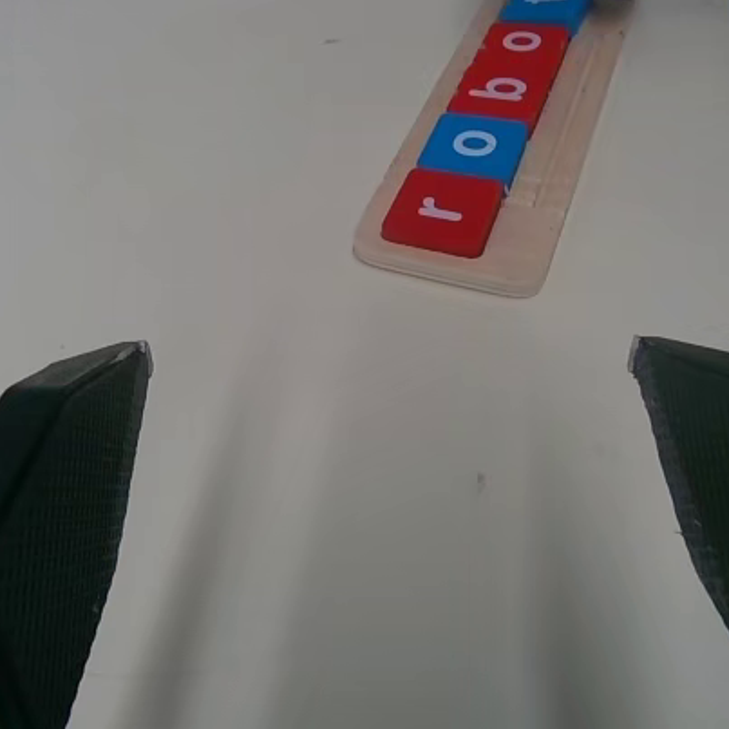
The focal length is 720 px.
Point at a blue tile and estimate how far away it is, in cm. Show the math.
Position in the image: (467, 145)
Endpoints: (430, 135), (520, 157)
Size in pixels = √((520 − 430)² + (157 − 135)²) = 93 px
True size ≈ 3.0 cm
Distance = focal length × true size ÷ size in pixels = 720 × 3.0 ÷ 93 = 23.2 cm
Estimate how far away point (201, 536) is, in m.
0.166
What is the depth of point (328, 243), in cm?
21.9
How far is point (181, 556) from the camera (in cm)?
16.3
